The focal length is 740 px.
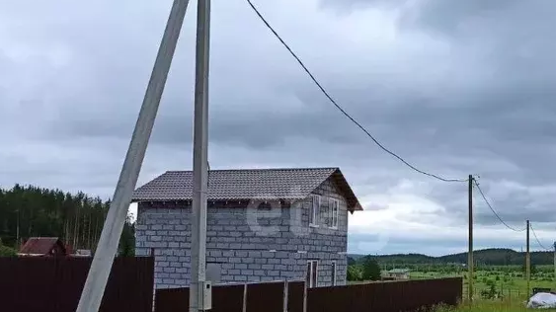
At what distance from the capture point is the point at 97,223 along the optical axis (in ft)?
228

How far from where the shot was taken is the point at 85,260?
30.8 ft

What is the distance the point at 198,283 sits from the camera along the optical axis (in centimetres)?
1066

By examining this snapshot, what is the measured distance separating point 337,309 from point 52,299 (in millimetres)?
8094

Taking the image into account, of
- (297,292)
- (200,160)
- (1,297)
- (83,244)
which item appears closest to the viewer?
(1,297)

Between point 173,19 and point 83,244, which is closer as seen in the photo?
point 173,19

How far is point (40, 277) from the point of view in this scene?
9029 millimetres

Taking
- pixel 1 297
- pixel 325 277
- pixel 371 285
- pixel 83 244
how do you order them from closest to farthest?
pixel 1 297 < pixel 371 285 < pixel 325 277 < pixel 83 244

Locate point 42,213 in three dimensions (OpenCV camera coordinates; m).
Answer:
(-20.24, 5.06, 64.93)

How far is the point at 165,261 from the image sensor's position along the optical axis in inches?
853

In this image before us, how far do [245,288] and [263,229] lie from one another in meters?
8.15

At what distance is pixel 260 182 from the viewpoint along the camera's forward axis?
2203cm

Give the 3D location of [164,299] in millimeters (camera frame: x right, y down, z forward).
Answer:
(-1655, 2103, 10770)

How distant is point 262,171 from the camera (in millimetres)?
23393

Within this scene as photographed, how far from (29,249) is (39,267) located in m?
30.9

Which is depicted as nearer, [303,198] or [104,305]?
[104,305]

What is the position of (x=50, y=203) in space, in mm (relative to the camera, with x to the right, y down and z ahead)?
(-21065, 4529, 69956)

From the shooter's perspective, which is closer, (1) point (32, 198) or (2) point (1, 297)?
(2) point (1, 297)

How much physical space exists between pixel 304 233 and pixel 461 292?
12320mm

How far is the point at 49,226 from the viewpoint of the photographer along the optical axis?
213 ft

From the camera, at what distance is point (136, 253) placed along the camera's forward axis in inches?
889

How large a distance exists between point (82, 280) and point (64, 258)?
0.46m

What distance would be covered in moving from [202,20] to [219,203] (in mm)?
11220
